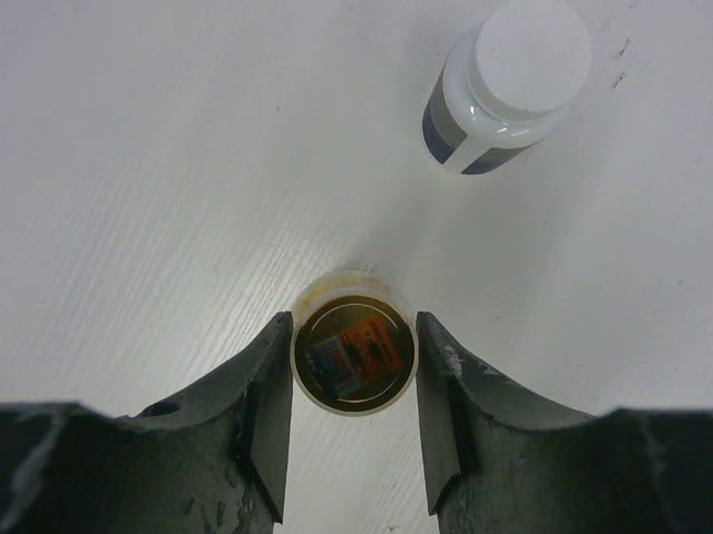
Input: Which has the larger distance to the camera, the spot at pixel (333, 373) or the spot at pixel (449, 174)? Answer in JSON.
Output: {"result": "spot at pixel (449, 174)"}
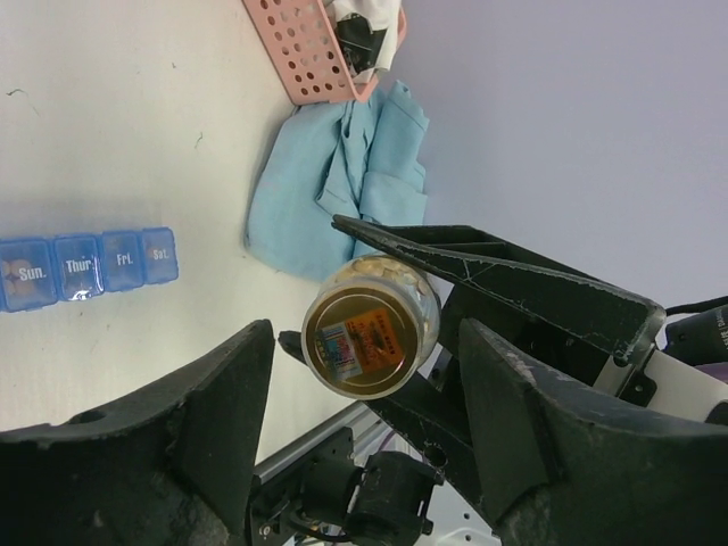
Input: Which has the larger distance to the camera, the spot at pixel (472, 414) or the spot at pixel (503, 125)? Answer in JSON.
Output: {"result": "spot at pixel (503, 125)"}
